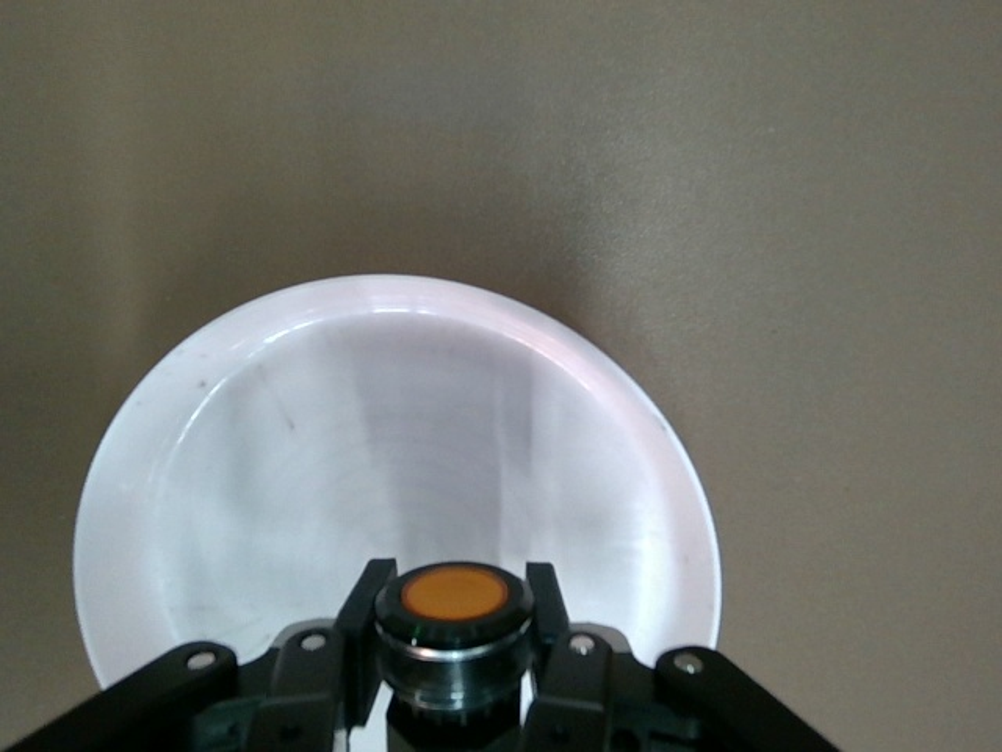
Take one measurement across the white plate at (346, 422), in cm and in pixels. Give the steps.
Actual span ~ 16.8 cm
Edges: (84, 487), (688, 461)
Span in pixels = sqrt((688 - 84)**2 + (487 - 461)**2) = 605 px
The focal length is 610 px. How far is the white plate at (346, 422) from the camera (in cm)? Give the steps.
Distance = focal length * actual span / span in pixels = 610 * 16.8 / 605 = 16.9 cm
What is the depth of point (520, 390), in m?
0.168
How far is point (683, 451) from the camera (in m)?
0.164
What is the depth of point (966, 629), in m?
0.191
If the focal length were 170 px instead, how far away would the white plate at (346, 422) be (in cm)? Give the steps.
Distance = focal length * actual span / span in pixels = 170 * 16.8 / 605 = 4.7 cm
